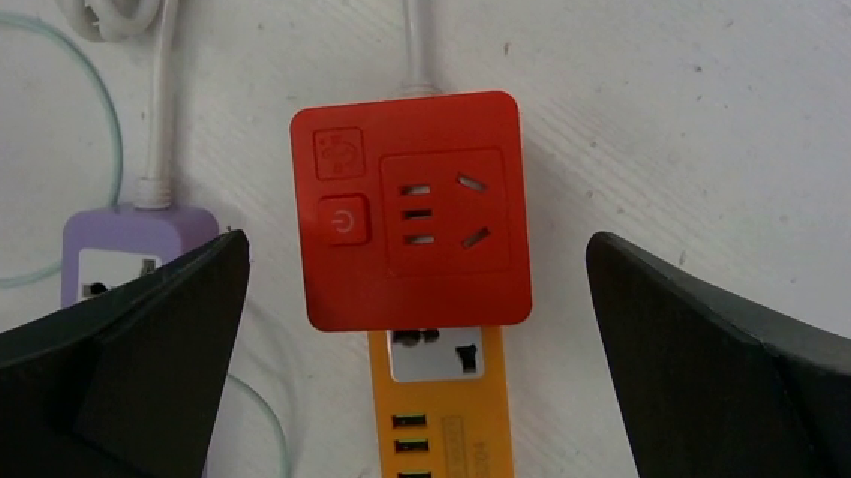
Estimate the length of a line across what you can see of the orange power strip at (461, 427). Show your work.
Physical span ~ 4.8 cm
Opposite edges: (377, 434), (510, 423)
Span in pixels = sqrt((510 - 377)**2 + (434 - 423)**2) = 133 px
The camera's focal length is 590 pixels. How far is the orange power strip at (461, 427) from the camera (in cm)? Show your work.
Distance from the camera = focal length * physical span / span in pixels = 590 * 4.8 / 133 = 21.3 cm
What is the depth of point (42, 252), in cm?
25.8
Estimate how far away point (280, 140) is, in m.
0.244
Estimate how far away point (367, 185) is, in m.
0.149
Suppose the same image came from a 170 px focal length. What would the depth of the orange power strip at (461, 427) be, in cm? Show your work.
Distance from the camera = focal length * physical span / span in pixels = 170 * 4.8 / 133 = 6.1 cm
